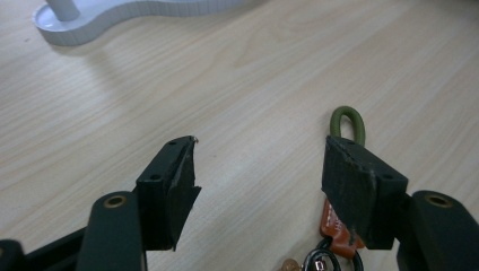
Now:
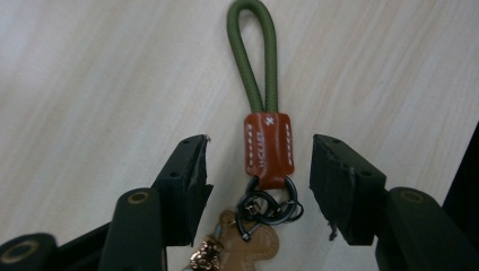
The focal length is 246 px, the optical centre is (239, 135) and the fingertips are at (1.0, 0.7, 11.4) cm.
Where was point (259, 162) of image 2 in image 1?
[336, 225]
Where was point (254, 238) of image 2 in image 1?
out of view
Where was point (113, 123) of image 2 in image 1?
[220, 152]
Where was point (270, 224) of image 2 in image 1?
out of view
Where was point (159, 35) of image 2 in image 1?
[276, 109]
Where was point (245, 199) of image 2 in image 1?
[315, 253]
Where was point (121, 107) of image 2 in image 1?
[231, 144]
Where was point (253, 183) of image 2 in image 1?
[325, 242]
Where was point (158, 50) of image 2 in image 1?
[272, 118]
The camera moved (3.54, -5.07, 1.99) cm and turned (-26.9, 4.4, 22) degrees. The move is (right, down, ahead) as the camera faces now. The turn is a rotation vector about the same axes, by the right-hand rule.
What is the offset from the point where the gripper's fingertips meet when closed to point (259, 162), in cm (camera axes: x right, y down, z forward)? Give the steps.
Match in image 1: (336, 225)
Lens distortion: small
With the camera's turn undone = (336, 225) rotated by (26.9, -4.4, -22) degrees = (316, 71)
Disparity in y = 71 - 162 = -91 px
Pixels from centre = 71 - 135 = -64 px
Depth = (focal length · move down - pixels from centre · move ahead) / disparity = (246 · (-5.07) - (-64) · 1.99) / (-91) = (-1247.22 - (-127.36)) / (-91) = -1119.86 / (-91) = 12.3 cm
Right of the camera = (x - centre x) · depth / focal length = (259 - 239) · 12.3 / 246 = 1.0 cm
Down from the camera = (y - centre y) · depth / focal length = (162 - 135) · 12.3 / 246 = 1.4 cm
From the fingertips = (right, down, depth) - fingertips = (1.0, 1.4, 12.3) - (1.0, 0.7, 11.4) = (0.0, 0.7, 0.9) cm
If I closed now, would that point be between the fingertips? maybe
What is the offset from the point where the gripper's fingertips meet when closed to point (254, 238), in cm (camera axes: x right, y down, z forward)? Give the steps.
Match in image 1: out of view, so can't triangulate
Depth ≈ 12.5 cm
Right of the camera = (x - centre x) · depth / focal length = (254 - 239) · 12.5 / 246 = 0.8 cm
Down from the camera = (y - centre y) · depth / focal length = (238 - 135) · 12.5 / 246 = 5.2 cm
From the fingertips = (right, down, depth) - fingertips = (0.8, 5.2, 12.5) - (1.0, 0.7, 11.4) = (-0.2, 4.5, 1.1) cm
If I closed now, would that point be between the fingertips? no
